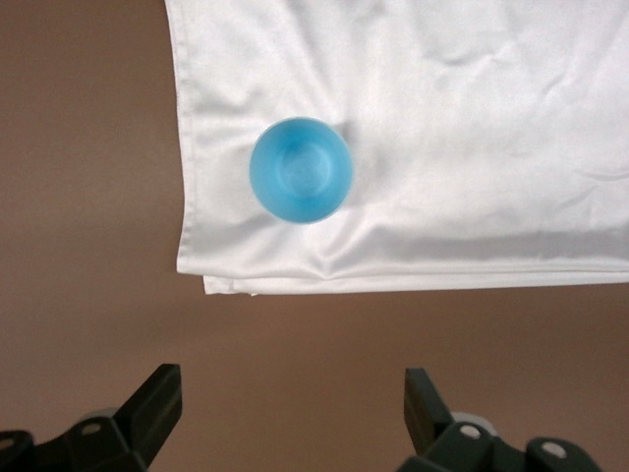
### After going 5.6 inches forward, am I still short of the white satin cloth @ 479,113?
Yes.

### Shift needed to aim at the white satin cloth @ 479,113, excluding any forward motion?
Right 6.2 inches; up 6.3 inches.

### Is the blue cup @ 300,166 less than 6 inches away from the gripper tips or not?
No.

